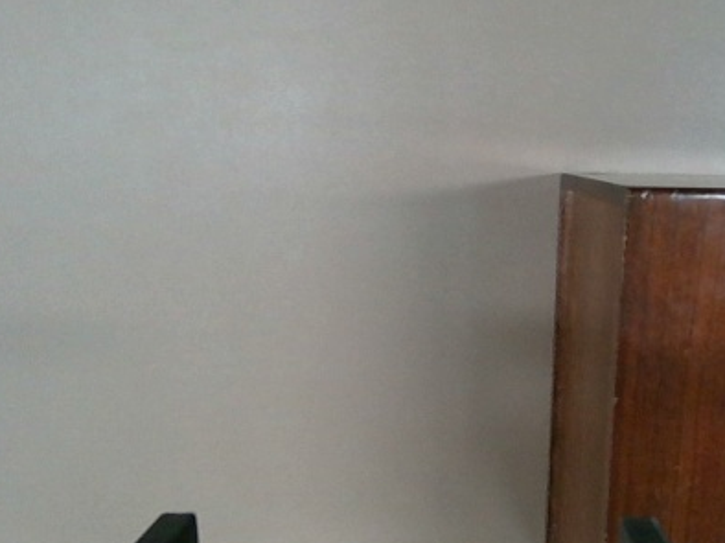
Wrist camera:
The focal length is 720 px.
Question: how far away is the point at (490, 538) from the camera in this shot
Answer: The point at (490, 538) has a depth from the camera of 61.6 cm.

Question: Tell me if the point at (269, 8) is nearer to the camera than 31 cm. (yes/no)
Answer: No.

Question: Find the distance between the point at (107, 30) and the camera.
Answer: The point at (107, 30) has a depth from the camera of 58.6 cm.

